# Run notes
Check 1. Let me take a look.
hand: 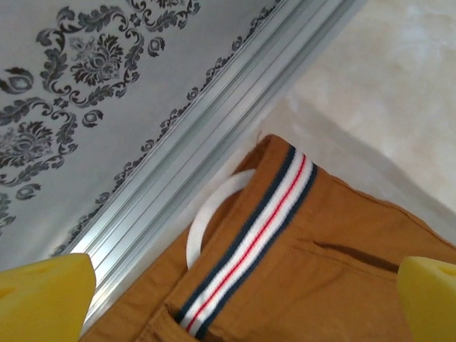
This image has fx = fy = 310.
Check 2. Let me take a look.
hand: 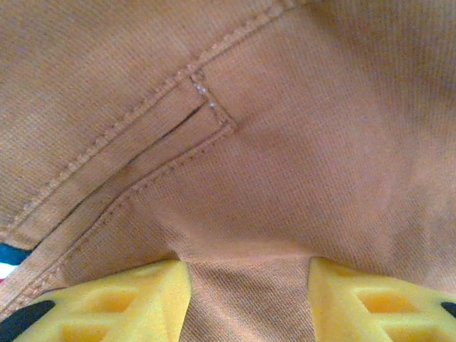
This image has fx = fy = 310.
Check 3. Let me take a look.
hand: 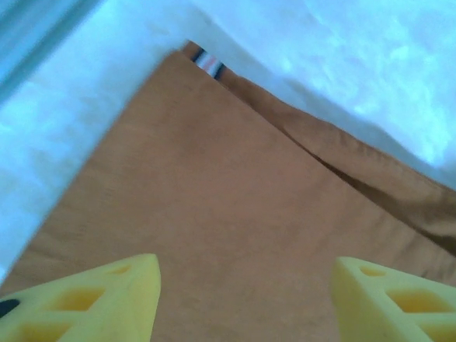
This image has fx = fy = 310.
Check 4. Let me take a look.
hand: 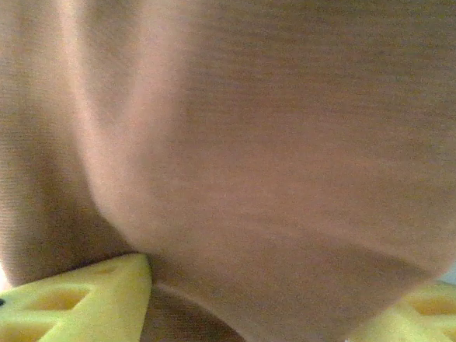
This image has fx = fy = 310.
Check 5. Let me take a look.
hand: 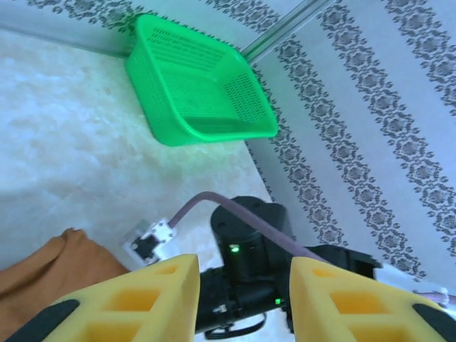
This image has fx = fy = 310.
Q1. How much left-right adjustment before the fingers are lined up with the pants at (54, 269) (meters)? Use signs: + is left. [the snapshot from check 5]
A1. +0.182

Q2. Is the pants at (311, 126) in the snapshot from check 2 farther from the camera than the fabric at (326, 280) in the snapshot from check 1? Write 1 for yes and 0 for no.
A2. 0

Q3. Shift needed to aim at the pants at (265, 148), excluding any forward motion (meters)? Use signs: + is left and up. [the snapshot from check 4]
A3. (-0.004, +0.045)

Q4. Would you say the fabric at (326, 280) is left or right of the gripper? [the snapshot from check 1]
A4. right

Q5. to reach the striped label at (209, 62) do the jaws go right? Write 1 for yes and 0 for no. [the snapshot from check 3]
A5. 0

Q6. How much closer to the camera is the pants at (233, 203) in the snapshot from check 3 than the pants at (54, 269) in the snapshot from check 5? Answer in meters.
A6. 0.086

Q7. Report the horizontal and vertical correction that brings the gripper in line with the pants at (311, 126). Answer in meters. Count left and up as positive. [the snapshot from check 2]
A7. (-0.015, +0.048)

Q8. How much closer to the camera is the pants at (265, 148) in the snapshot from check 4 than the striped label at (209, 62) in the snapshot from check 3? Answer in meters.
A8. 0.138

